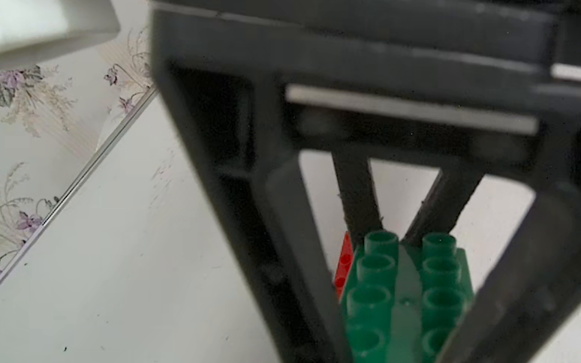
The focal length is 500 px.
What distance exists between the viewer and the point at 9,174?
0.648 m

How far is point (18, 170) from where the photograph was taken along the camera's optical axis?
2.151 feet

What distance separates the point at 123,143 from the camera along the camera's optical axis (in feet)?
2.164

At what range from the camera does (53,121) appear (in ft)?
2.225

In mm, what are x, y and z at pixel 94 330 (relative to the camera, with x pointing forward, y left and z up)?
(494, 158, -115)

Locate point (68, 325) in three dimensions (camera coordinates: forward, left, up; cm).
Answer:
(51.4, 18.4, -11.4)

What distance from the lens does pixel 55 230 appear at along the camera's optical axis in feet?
2.024

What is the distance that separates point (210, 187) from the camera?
63 mm

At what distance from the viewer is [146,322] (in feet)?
1.545

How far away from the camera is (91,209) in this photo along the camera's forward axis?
0.608 metres

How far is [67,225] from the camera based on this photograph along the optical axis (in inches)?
24.04

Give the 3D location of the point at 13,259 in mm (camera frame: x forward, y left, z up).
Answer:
(648, 290, -75)
